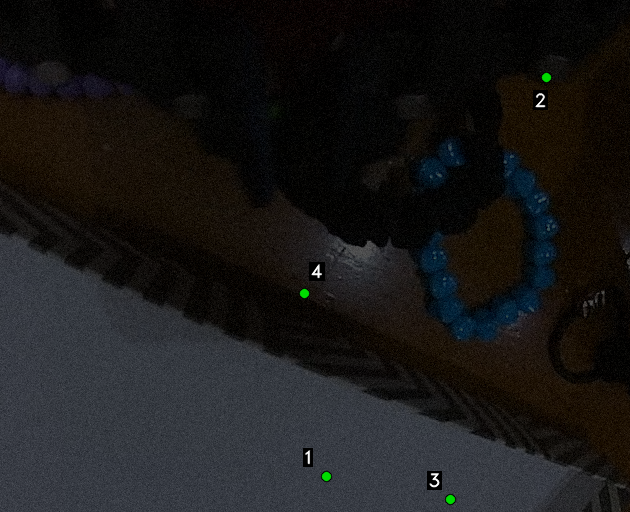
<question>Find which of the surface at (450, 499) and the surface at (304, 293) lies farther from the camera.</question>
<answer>The surface at (450, 499).</answer>
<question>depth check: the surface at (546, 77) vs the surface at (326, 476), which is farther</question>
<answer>The surface at (326, 476).</answer>
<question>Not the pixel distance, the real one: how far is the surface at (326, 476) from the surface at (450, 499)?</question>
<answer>6.2 centimetres.</answer>
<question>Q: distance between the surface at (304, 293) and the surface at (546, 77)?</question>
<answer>9.7 centimetres.</answer>
